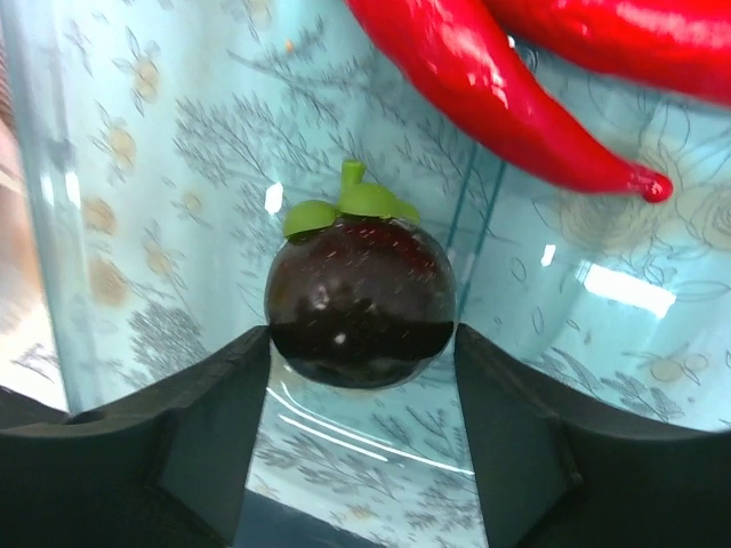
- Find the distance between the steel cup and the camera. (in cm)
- This photo doesn't show any steel cup.
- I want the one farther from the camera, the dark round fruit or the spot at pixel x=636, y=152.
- the spot at pixel x=636, y=152
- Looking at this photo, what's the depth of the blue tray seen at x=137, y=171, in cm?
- 21.1 cm
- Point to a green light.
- This photo doesn't show any green light.
